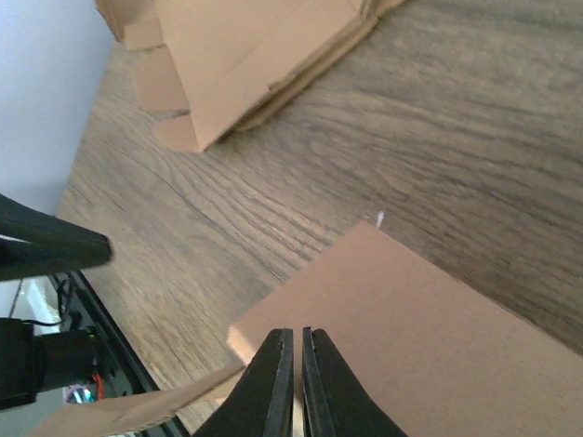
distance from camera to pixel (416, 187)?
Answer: 235 mm.
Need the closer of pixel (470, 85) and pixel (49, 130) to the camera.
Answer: Pixel (470, 85).
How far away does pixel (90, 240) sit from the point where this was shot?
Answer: 149 mm.
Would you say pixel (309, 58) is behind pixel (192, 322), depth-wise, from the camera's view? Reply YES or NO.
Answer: NO.
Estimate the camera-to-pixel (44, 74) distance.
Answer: 538 mm.
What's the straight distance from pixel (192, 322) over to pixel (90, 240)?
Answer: 224 mm.
